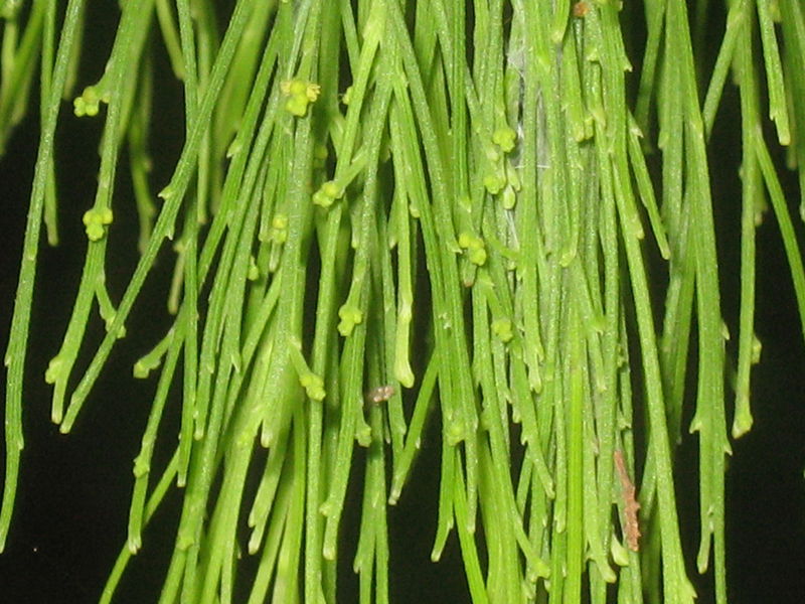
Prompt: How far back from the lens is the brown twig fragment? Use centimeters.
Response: about 20.6cm

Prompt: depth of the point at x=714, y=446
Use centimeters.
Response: about 20.6cm

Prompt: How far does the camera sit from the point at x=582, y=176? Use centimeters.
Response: about 20.6cm

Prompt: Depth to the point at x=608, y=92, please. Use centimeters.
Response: about 20.4cm

